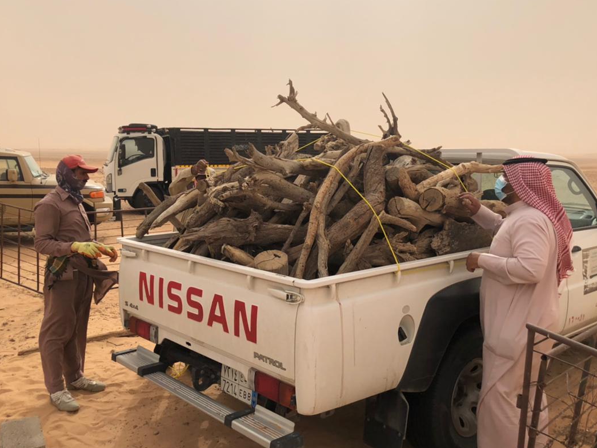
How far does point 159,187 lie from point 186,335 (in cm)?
1330

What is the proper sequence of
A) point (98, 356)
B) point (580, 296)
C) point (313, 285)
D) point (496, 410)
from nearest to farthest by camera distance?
point (313, 285) → point (496, 410) → point (580, 296) → point (98, 356)

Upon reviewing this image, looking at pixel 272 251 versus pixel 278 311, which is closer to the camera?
pixel 278 311

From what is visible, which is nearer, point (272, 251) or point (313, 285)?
point (313, 285)

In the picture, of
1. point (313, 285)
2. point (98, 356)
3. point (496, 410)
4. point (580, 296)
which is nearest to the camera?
point (313, 285)

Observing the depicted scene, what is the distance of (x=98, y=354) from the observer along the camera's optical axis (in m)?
5.22

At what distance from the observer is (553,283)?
309 cm

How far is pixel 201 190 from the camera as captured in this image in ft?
12.8

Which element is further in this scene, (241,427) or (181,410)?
(181,410)

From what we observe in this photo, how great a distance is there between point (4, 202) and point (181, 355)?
857 cm

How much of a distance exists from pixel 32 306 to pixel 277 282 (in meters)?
5.27

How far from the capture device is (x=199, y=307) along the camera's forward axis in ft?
10.4

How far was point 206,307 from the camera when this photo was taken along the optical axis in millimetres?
3104

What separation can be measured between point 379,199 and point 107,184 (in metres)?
13.5

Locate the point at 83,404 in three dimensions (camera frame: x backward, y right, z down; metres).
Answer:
(-4.20, -1.65, 1.38)

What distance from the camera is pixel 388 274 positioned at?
283 cm

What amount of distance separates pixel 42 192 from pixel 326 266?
30.9ft

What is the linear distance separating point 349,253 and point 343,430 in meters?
1.33

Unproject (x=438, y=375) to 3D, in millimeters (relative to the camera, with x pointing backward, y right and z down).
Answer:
(-3152, 810, 873)

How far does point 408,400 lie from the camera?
3254mm

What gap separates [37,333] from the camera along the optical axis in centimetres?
585

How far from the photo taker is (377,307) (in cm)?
273

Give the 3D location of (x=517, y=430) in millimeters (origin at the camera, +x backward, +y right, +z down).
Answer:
(-3065, 1227, 1157)
